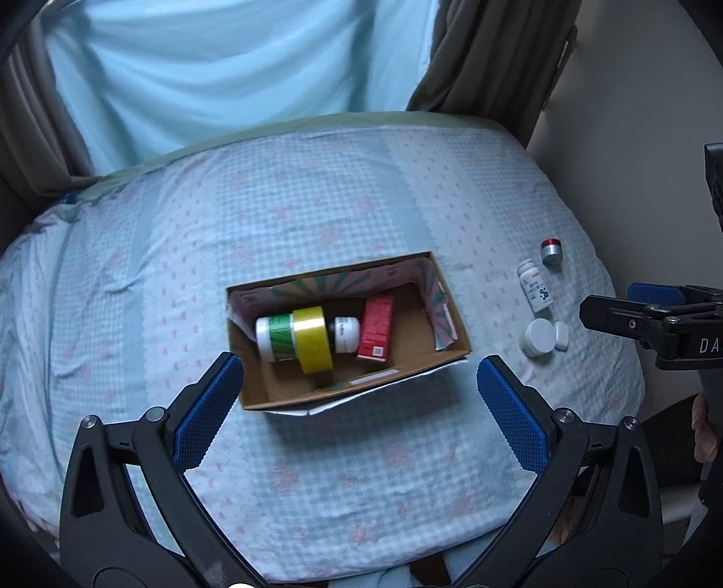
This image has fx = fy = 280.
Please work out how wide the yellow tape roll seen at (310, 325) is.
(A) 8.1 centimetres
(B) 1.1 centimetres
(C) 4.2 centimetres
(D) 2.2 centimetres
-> (C)
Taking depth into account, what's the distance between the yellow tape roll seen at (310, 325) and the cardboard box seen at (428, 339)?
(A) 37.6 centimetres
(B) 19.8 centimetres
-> (B)
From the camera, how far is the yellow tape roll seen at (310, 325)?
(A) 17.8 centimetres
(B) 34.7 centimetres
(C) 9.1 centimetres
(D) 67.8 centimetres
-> (B)
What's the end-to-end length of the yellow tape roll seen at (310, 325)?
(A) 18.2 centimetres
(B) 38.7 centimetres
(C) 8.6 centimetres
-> (C)
